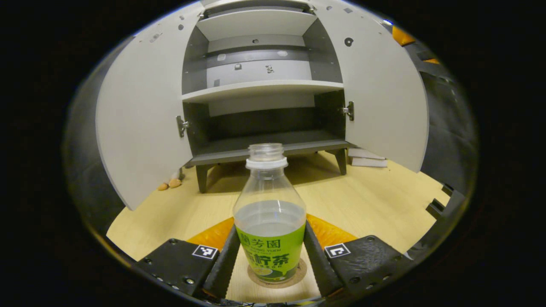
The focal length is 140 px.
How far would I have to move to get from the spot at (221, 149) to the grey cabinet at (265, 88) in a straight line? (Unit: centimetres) 23.2
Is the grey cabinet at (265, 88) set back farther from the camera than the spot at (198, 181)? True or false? false
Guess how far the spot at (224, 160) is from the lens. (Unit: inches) 12.5
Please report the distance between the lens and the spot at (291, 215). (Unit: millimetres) 97
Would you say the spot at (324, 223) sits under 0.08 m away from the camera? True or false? false
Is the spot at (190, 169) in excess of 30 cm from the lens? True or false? true
